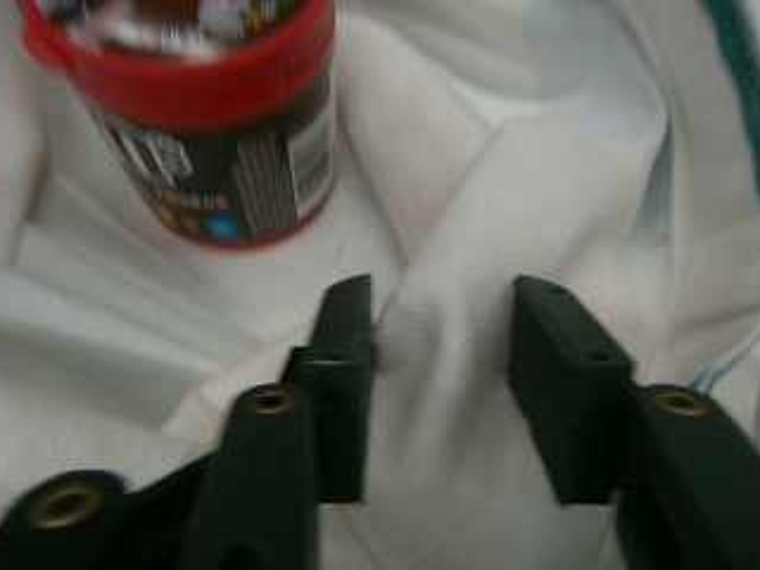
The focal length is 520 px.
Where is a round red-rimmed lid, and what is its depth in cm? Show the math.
Location: (169, 93)
Edges: (43, 65), (326, 65)
Size in pixels = 326 - 43 = 283 px
True size ≈ 5.7 cm
Depth = focal length × true size / size in pixels = 520 × 5.7 / 283 = 10.5 cm
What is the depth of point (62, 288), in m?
0.15
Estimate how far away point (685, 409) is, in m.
0.07
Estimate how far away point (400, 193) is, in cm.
15.8
